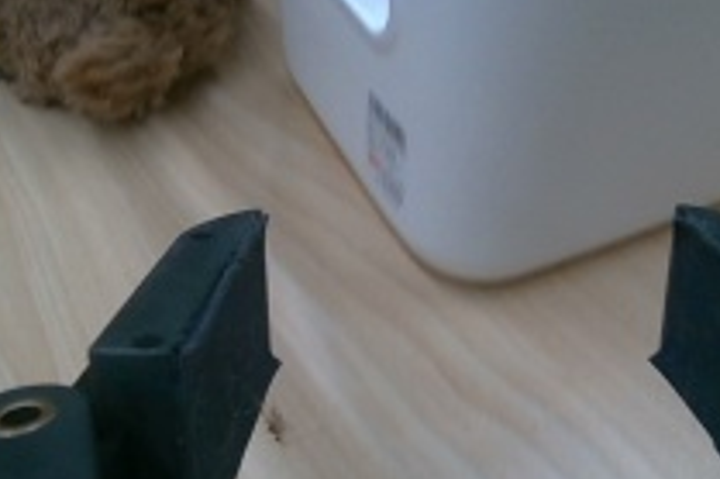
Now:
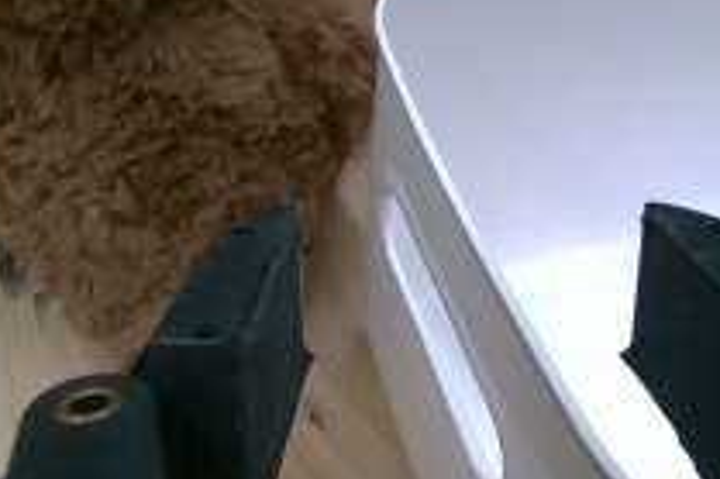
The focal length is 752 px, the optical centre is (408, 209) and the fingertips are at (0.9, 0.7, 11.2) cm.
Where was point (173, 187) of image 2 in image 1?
out of view
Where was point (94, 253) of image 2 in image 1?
out of view
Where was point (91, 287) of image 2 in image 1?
[33, 23]
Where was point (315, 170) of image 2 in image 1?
out of view
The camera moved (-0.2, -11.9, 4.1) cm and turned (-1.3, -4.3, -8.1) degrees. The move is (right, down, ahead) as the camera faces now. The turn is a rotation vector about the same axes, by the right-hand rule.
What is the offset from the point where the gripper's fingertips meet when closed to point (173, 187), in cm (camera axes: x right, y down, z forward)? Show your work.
In image 1: out of view, so can't triangulate
Depth by eye ≈ 23.7 cm
Right of the camera = (x − centre x) × depth ÷ focal length = (173 − 408) × 23.7 ÷ 752 = -7.4 cm
Down from the camera = (y − centre y) × depth ÷ focal length = (187 − 209) × 23.7 ÷ 752 = -0.7 cm
From the fingertips = (right, down, depth) − fingertips = (-7.4, -0.7, 23.7) − (0.9, 0.7, 11.2) = (-8.3, -1.4, 12.5) cm
Between the fingers? no
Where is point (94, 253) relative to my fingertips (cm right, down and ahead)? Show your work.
In image 1: out of view, so can't triangulate
Depth by eye ≈ 24.0 cm
Right of the camera = (x − centre x) × depth ÷ focal length = (94 − 408) × 24.0 ÷ 752 = -10.0 cm
Down from the camera = (y − centre y) × depth ÷ focal length = (253 − 209) × 24.0 ÷ 752 = 1.4 cm
From the fingertips = (right, down, depth) − fingertips = (-10.0, 1.4, 24.0) − (0.9, 0.7, 11.2) = (-10.9, 0.7, 12.8) cm
Between the fingers? no
